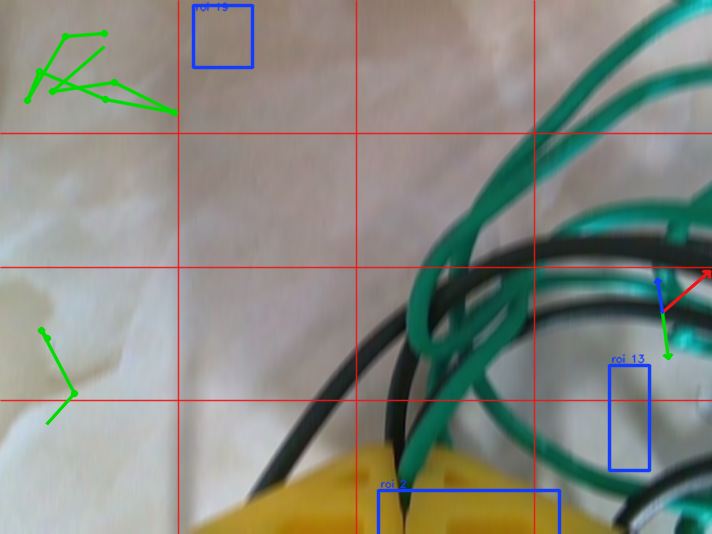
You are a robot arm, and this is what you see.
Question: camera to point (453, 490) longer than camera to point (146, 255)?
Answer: No.

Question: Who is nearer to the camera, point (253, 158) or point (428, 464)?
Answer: Point (428, 464).

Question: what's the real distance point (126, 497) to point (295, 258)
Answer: 4.8 cm.

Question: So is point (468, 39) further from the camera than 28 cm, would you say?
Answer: No.

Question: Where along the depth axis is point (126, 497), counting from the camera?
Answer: 9.9 cm.

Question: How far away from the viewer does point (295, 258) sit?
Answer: 11.0 cm.

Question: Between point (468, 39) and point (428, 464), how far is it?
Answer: 8.4 cm.

